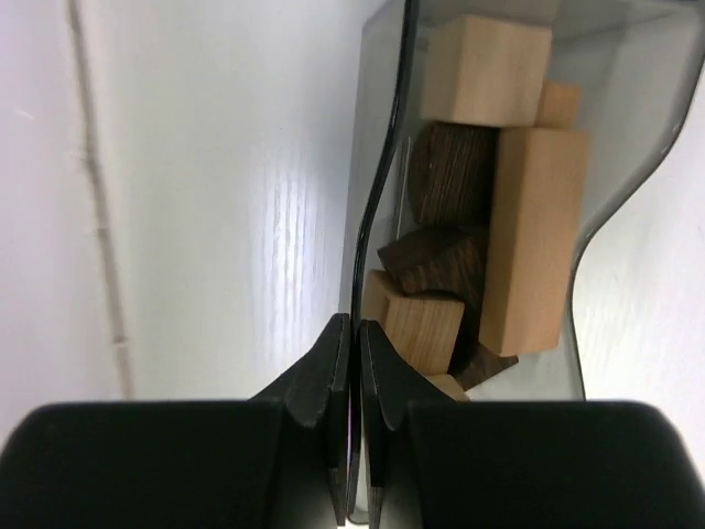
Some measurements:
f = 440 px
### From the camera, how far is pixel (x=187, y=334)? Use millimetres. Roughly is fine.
approx. 243 mm

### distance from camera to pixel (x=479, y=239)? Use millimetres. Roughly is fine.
approx. 142 mm

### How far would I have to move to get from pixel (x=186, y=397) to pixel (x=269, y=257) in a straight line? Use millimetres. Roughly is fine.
approx. 108 mm

